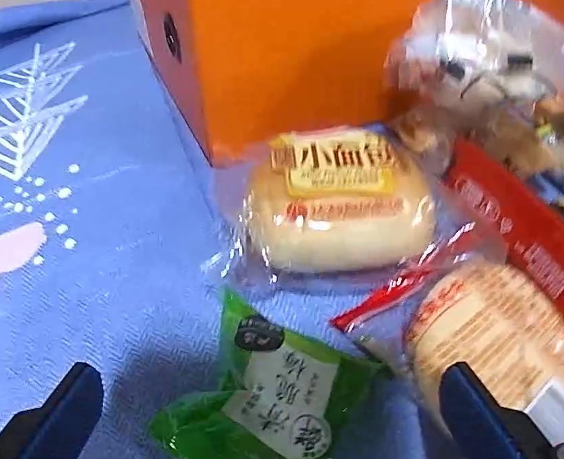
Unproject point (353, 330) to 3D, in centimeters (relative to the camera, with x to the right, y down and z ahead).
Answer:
(2.6, 3.7, 14.8)

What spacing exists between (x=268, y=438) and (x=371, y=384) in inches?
2.04

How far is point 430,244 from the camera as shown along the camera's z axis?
150 mm

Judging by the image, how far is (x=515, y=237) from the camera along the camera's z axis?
148 mm

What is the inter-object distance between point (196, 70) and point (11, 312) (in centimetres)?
13.2

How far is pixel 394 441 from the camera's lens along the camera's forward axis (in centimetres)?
12.2

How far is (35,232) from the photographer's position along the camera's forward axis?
18.4cm

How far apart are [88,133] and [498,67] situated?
0.226 m

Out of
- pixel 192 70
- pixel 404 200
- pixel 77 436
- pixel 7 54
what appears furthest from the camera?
pixel 7 54

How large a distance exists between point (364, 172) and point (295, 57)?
0.222 ft

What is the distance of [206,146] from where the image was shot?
0.201 m

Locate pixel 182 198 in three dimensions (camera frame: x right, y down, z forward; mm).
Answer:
(-47, -15, 196)

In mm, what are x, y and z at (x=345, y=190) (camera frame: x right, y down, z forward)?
(22, -13, 144)

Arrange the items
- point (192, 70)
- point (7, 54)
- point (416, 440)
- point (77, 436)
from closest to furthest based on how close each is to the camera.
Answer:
point (77, 436) < point (416, 440) < point (192, 70) < point (7, 54)

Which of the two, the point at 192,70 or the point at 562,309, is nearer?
the point at 562,309

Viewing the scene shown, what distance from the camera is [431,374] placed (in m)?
0.121

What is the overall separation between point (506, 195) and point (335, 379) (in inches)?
4.01

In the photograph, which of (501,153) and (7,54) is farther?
(7,54)

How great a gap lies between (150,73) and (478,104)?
0.745 ft

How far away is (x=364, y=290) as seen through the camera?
0.158 meters

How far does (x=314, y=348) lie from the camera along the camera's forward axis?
4.60 inches

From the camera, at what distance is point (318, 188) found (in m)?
0.144

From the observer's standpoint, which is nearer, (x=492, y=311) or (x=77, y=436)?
(x=77, y=436)
